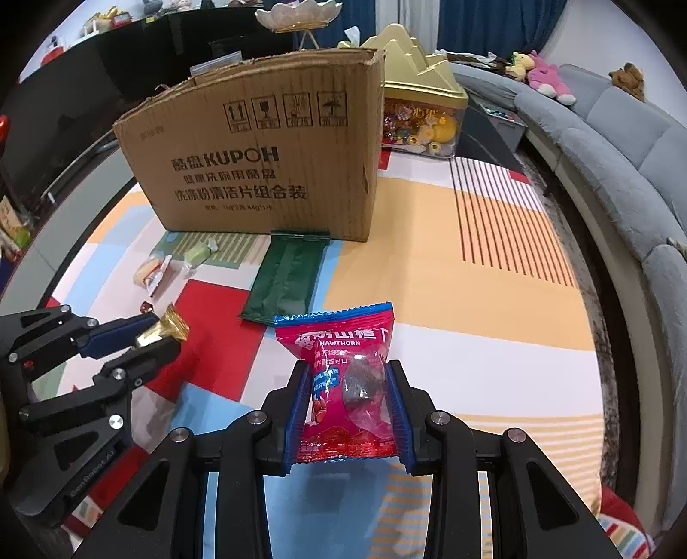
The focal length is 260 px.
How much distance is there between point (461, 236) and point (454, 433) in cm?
20.9

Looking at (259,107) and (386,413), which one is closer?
(386,413)

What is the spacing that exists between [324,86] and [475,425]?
8.76 inches

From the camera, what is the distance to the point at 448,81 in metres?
0.233

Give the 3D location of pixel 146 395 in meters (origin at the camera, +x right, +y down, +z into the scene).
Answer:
(-0.157, 0.078, 0.151)

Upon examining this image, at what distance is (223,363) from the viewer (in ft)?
0.552

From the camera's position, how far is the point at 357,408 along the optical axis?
0.090m

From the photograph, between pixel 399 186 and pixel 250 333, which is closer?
pixel 250 333

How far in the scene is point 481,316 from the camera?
0.184 metres

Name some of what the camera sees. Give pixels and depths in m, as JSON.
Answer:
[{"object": "red hawthorn packet", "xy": [343, 382], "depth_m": 0.095}, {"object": "gold lid", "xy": [423, 82], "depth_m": 0.241}]

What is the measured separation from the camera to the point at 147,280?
20.0 centimetres

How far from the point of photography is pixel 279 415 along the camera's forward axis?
7.5cm

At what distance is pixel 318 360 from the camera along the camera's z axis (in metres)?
0.103

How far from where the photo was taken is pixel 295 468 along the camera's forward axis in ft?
0.427

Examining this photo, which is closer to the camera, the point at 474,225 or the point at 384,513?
the point at 384,513

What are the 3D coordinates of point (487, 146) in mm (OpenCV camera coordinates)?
(249, -265, 367)

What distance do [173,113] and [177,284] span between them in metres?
0.151

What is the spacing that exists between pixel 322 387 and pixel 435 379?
9.5 centimetres
